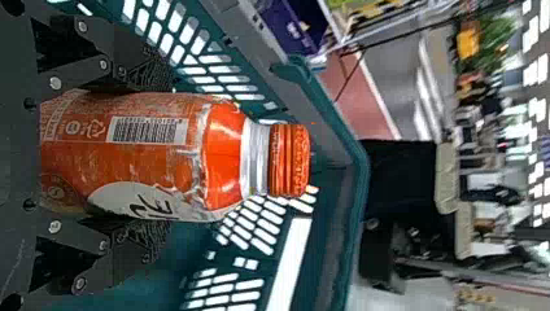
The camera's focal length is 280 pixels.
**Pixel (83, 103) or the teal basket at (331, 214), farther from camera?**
teal basket at (331, 214)

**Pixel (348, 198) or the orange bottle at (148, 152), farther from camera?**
pixel (348, 198)

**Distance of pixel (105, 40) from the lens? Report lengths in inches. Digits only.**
4.8

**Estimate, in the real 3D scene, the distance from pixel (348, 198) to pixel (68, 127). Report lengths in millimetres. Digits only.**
276

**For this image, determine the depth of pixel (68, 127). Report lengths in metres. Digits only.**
0.137

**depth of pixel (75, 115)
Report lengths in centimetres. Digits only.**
13.9

